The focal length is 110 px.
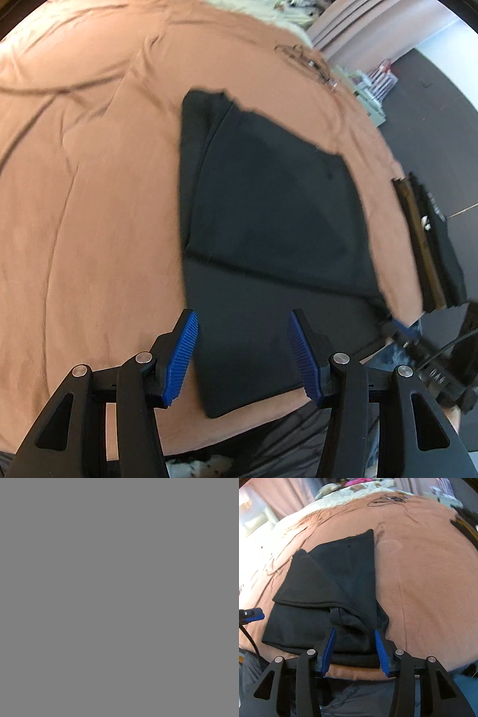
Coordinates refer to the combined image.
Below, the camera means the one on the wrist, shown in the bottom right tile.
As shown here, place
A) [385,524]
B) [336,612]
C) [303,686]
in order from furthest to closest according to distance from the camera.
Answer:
[385,524]
[336,612]
[303,686]

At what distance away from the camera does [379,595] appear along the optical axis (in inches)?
8.15

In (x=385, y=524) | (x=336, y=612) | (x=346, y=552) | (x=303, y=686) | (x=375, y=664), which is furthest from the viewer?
(x=385, y=524)

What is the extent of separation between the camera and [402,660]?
0.210 feet

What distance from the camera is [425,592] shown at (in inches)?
7.36

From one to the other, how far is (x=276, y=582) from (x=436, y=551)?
557mm

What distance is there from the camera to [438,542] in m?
0.262

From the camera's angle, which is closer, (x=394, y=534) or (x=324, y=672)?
(x=324, y=672)

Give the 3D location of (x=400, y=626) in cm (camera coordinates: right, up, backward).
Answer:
(6.5, -4.4, -16.5)

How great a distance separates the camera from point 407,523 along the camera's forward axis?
1.250 feet

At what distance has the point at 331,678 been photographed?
14.1 cm

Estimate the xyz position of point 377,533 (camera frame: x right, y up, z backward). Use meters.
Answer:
(0.071, 0.232, -0.373)

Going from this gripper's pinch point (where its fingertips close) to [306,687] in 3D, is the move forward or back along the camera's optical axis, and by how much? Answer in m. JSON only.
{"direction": "back", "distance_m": 0.086}

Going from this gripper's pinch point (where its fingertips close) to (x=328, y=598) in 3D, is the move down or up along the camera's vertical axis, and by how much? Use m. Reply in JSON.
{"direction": "up", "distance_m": 0.039}

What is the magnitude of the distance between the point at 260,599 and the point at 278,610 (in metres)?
0.224

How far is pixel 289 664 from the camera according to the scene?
61mm

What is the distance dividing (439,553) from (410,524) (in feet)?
0.736

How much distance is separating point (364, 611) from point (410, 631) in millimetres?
79

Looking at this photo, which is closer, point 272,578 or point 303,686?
point 303,686

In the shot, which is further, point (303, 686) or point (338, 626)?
point (338, 626)

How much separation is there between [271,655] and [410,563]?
384 mm

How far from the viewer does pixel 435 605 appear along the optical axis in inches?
6.58

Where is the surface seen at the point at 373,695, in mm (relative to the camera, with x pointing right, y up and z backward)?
(21, -127, -110)

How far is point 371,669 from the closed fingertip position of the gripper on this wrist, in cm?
6.2

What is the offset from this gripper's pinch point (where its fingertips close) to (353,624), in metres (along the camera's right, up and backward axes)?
(-0.005, 0.001, -0.043)

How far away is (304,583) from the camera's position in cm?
26.5

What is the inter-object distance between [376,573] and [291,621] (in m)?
0.210
